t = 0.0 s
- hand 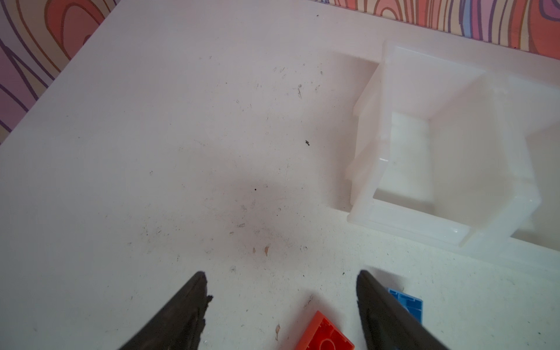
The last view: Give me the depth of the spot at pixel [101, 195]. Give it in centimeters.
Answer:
20.2 centimeters
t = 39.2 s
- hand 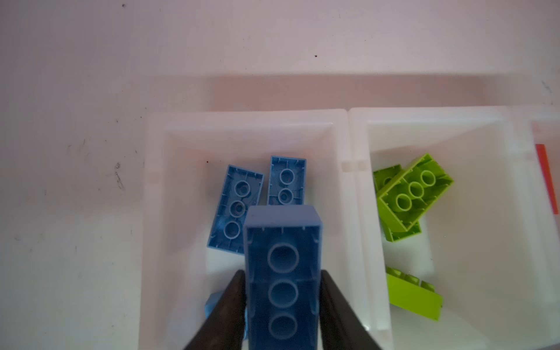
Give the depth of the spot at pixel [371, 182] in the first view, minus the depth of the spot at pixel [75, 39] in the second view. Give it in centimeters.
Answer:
-2.7 centimeters
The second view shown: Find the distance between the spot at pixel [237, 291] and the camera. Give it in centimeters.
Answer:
7.9 centimeters
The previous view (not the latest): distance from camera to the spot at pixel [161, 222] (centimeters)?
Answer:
19.8 centimeters
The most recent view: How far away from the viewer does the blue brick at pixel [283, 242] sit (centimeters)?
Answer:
7.8 centimeters
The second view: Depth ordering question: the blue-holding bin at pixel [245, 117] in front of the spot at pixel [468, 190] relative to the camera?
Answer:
yes
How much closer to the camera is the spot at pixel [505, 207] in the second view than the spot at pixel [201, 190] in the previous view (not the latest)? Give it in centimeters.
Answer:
7.7 centimeters
